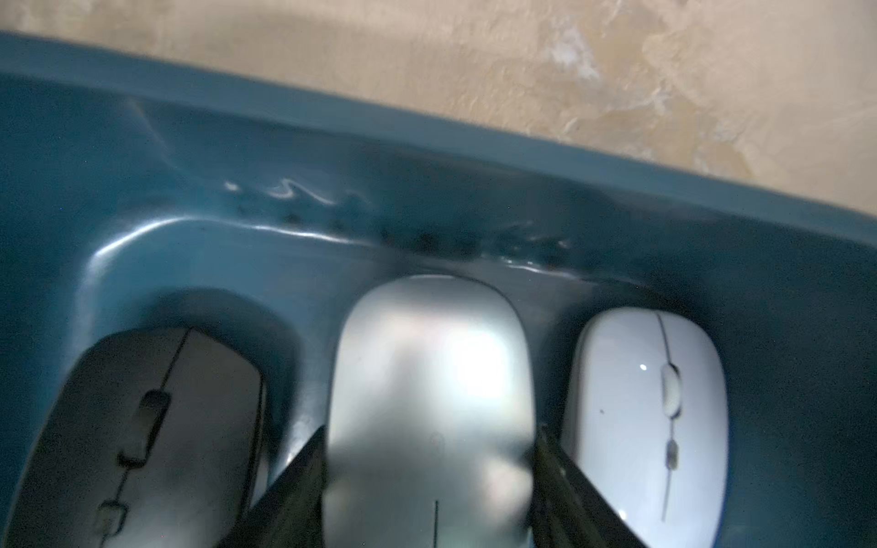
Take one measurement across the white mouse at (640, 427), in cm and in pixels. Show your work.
True span ~ 5.6 cm
Edge pixels: (563, 422), (728, 433)
Apparent span = sqrt((728 - 563)**2 + (433 - 422)**2) = 165 px
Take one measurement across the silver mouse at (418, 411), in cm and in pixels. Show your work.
True span ~ 5.6 cm
Edge pixels: (329, 411), (535, 411)
Apparent span = 535 - 329 = 206 px
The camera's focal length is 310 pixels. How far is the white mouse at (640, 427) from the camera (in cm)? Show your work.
Distance from the camera = focal length * true span / apparent span = 310 * 5.6 / 165 = 10.5 cm
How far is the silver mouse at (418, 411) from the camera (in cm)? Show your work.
Distance from the camera = focal length * true span / apparent span = 310 * 5.6 / 206 = 8.4 cm
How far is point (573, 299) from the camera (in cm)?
11.9
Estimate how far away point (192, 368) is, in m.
0.087
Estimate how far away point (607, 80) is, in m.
0.122
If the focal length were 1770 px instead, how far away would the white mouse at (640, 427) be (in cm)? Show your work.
Distance from the camera = focal length * true span / apparent span = 1770 * 5.6 / 165 = 60.1 cm
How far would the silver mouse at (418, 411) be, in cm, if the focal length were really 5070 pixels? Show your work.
Distance from the camera = focal length * true span / apparent span = 5070 * 5.6 / 206 = 137.8 cm
